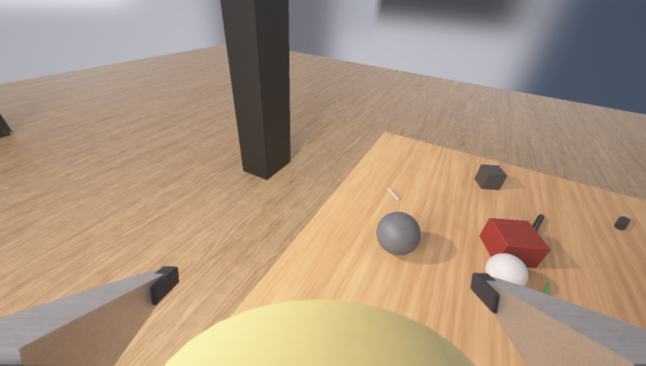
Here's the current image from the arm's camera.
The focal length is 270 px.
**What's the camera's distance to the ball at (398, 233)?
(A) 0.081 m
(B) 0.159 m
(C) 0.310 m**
(C)

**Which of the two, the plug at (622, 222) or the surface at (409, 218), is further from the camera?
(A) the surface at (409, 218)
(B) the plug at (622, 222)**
(B)

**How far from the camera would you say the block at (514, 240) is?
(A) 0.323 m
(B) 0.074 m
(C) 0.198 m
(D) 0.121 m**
(A)

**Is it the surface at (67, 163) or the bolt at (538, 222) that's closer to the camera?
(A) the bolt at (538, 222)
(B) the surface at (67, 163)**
(A)

